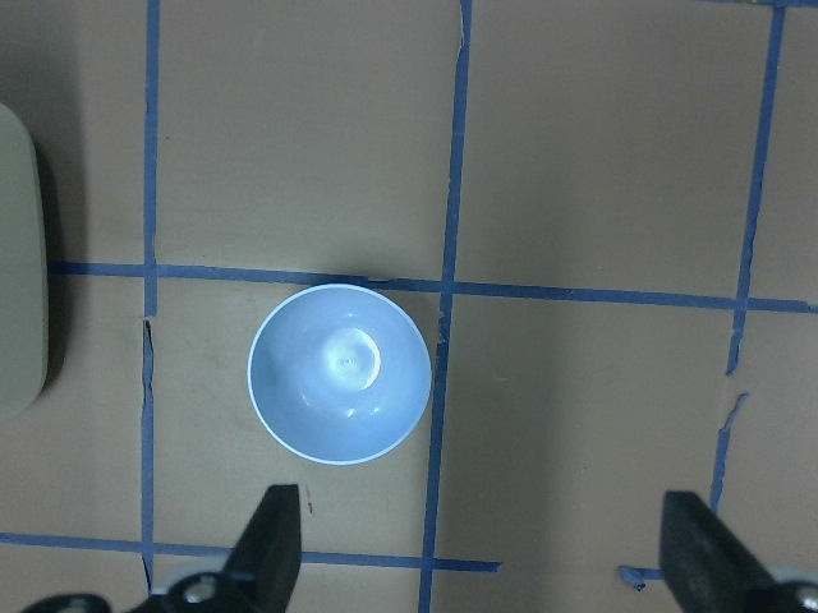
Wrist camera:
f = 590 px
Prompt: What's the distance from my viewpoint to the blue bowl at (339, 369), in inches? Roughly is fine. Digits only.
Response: 19

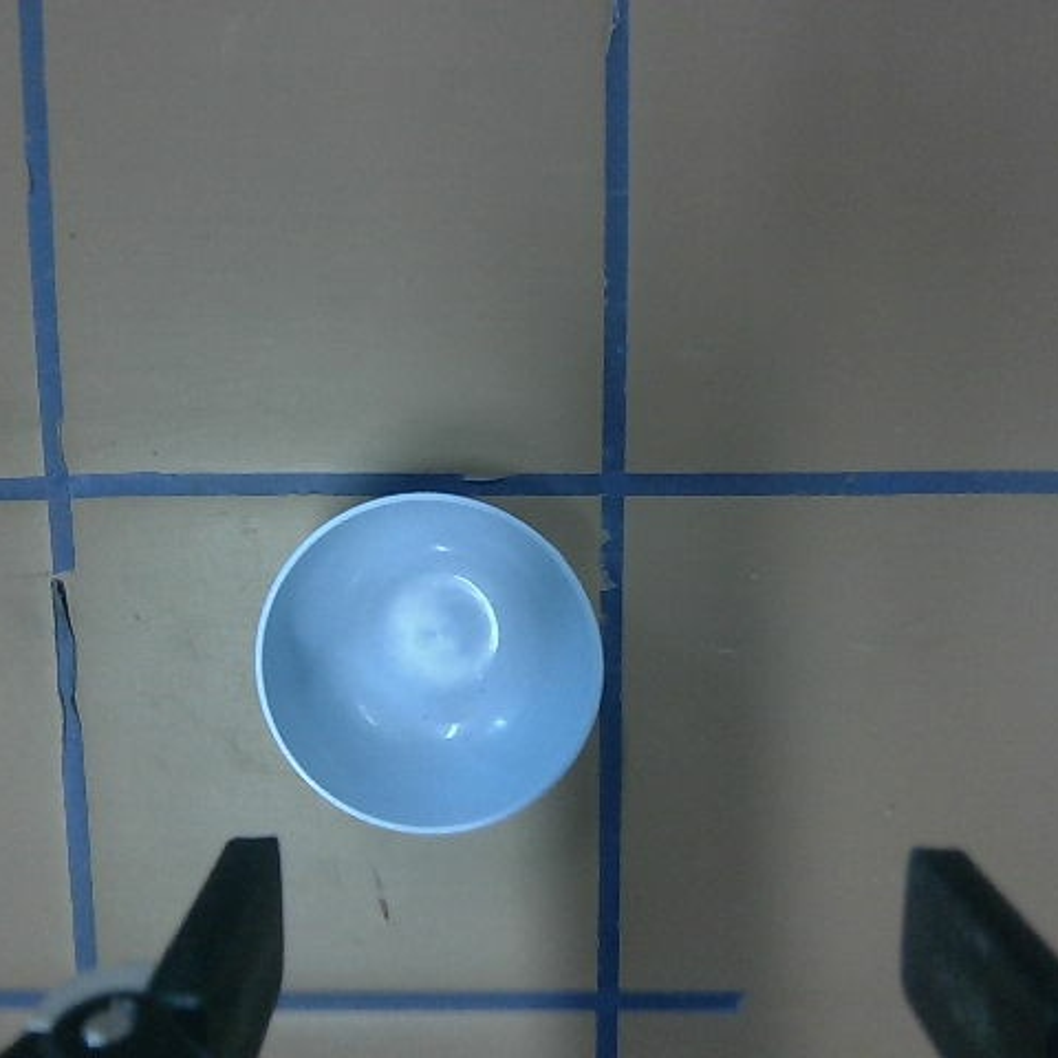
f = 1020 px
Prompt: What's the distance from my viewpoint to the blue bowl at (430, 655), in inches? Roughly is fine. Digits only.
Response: 18

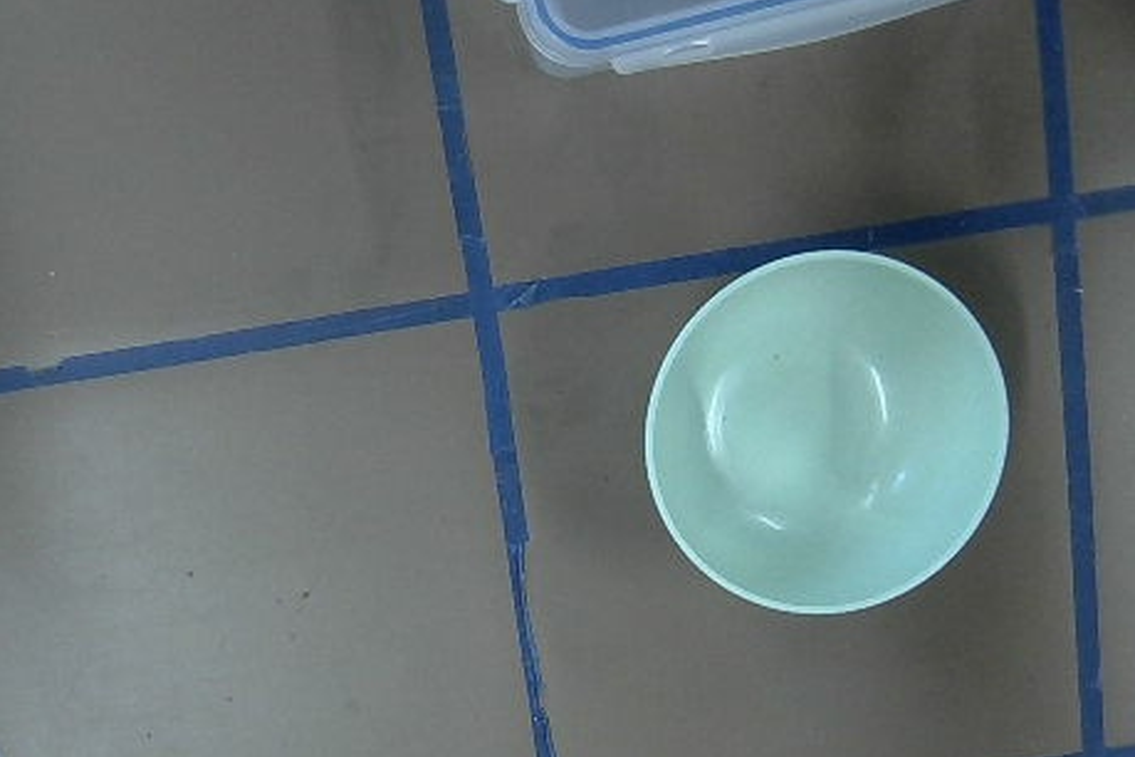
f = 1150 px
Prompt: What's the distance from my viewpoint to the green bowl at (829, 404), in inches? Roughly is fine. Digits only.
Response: 19

